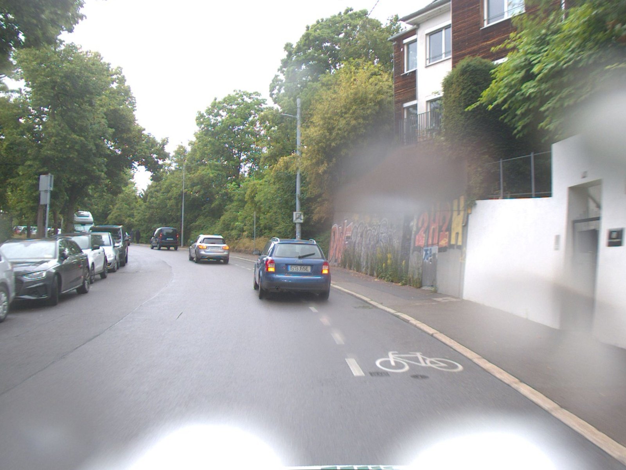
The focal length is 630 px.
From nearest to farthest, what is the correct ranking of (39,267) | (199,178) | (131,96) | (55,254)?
(39,267), (55,254), (131,96), (199,178)

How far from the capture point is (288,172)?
36915mm

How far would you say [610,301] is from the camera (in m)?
8.95

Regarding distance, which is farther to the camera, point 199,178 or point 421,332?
point 199,178

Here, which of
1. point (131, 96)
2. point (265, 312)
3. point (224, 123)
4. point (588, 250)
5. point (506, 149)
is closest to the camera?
point (588, 250)

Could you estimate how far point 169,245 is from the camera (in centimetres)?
5313

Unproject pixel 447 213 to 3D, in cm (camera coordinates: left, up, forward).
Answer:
(-357, 55, 1662)

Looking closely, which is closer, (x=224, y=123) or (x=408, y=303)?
(x=408, y=303)

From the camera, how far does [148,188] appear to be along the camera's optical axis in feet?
257

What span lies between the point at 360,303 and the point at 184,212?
51.6 metres

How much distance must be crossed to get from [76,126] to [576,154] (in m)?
23.1

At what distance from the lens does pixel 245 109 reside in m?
58.7

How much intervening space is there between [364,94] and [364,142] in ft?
8.38

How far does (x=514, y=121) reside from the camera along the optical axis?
51.7 ft

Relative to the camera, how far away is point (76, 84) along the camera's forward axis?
2651 cm

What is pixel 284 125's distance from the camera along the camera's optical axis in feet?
131

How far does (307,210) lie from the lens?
36028mm

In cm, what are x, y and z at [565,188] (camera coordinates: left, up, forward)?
(-429, 75, 1056)

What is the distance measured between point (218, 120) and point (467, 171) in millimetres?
47600

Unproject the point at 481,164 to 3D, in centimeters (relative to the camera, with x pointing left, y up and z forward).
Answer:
(-403, 161, 1500)

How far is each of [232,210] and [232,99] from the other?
43.0 feet

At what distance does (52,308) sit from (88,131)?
15616 mm

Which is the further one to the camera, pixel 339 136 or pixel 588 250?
pixel 339 136
